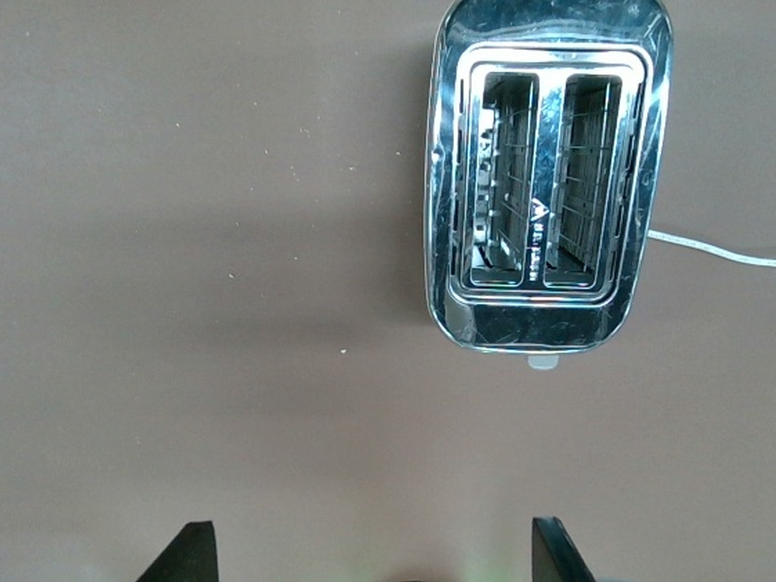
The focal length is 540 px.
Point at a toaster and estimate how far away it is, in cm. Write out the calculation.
Pixel: (551, 180)
Edge pixels: (426, 168), (655, 189)
Apparent size = √((655 − 426)² + (189 − 168)²) = 230 px
Physical size ≈ 15.4 cm
Depth = focal length × physical size ÷ apparent size = 540 × 15.4 ÷ 230 = 36.2 cm
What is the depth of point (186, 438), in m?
0.64
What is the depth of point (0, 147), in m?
0.53
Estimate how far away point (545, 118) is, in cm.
34.4
